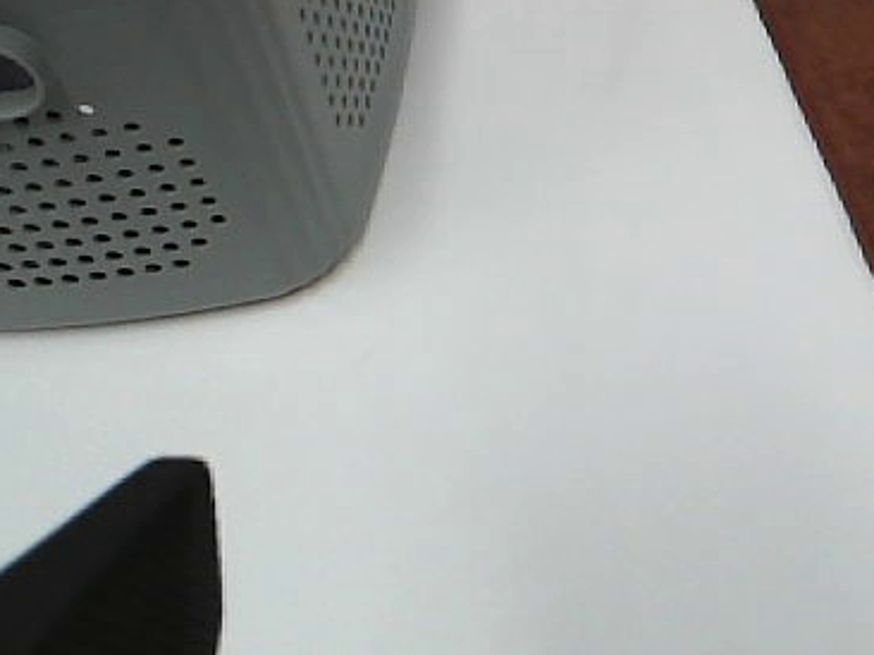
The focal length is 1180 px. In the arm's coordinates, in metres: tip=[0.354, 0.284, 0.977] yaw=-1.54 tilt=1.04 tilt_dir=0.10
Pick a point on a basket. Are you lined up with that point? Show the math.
Basket: pixel (161, 111)
Spot straight below the gripper: below the image
Gap right in the image ~ -0.140 m
Gap up in the image ~ 0.213 m
Image right, in the arm's axes = (cos(yaw), sin(yaw)) = (cos(-1.54), sin(-1.54)) = (0.031, -1.000)
Image up, in the arm's axes = (-sin(yaw), cos(yaw)) = (1.000, 0.031)
Move = gap right * image right + gap up * image up = -0.140 * (0.031, -1.000) + 0.213 * (1.000, 0.031) = (0.209, 0.147) m
New position = tip + move = (0.354, 0.284) + (0.209, 0.147) = (0.563, 0.431) m
Length of the move = sqrt(0.209**2 + 0.147**2) = 0.256 m
Lined up (within 0.02 m)? 0.256 >= 0.02, so no
